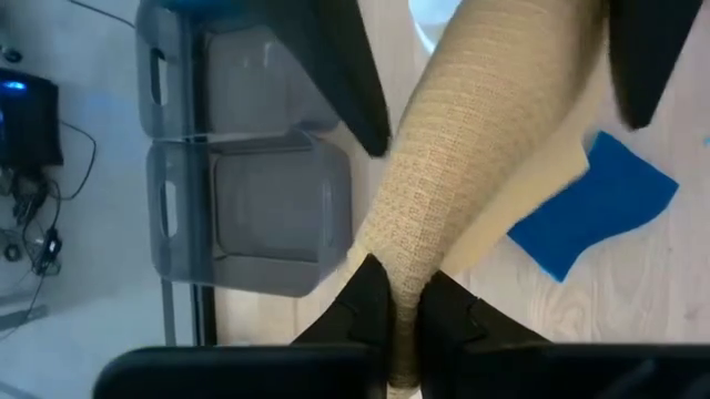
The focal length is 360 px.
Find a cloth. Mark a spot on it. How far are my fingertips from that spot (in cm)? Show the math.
Where the fingertips would meet: at (391, 266), depth ~ 11.0 cm
Cloth: at (619, 195), depth ~ 26.5 cm
Forward = object depth - fingertip depth = 26.5 - 11.0 = 15.5 cm
Right of the fingertips ~ 18.5 cm
Down from the fingertips ~ -2.5 cm
Straight-line distance = sqrt(forward**2 + right**2 + down**2) = sqrt(15.5**2 + 18.5**2 + (-2.5)**2) = 24.3 cm
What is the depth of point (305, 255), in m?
0.381
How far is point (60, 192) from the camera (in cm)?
198.5
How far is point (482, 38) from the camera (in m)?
0.086
